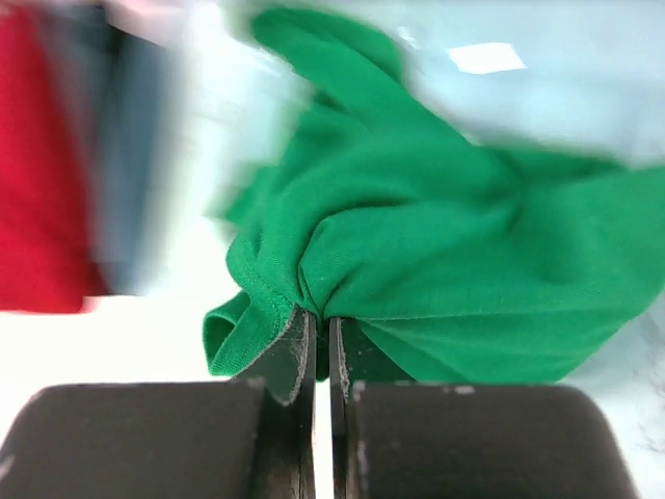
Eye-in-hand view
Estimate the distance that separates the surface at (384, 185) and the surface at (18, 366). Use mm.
Roughly 466 mm in a straight line.
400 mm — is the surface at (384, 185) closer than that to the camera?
Yes
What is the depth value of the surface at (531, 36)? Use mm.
243 mm, roughly.
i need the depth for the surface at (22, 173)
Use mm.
That's 272 mm.
